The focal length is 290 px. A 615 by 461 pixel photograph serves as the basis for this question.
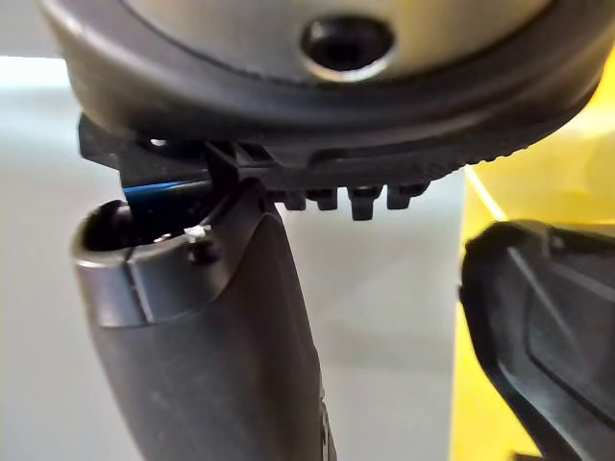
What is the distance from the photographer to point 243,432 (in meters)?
0.062

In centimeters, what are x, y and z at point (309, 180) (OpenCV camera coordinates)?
(-0.1, -1.7, 8.8)

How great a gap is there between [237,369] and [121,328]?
23 mm

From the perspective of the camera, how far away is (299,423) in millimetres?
74

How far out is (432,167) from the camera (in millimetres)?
81

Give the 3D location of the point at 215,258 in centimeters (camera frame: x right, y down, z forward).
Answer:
(-1.8, 0.4, 5.3)

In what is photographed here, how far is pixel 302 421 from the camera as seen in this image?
75mm

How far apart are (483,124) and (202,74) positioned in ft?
0.185

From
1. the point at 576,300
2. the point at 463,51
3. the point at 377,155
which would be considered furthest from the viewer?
the point at 576,300

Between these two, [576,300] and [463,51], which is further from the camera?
[576,300]

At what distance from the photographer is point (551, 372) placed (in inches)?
5.97

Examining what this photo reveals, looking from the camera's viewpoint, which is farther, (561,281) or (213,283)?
(561,281)

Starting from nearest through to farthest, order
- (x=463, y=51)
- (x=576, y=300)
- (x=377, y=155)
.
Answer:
(x=463, y=51)
(x=377, y=155)
(x=576, y=300)

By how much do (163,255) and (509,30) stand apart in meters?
0.070

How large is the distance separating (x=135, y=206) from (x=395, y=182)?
71mm

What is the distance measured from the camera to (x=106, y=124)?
0.203 feet

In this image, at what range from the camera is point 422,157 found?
0.247 ft

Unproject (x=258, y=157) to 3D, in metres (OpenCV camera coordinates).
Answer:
(-0.015, -0.020, 0.077)

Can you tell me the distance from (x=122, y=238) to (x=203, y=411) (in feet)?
0.132

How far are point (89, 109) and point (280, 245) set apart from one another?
51 millimetres

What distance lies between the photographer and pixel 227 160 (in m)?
0.073

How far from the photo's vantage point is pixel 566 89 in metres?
0.061

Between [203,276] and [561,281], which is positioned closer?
[203,276]
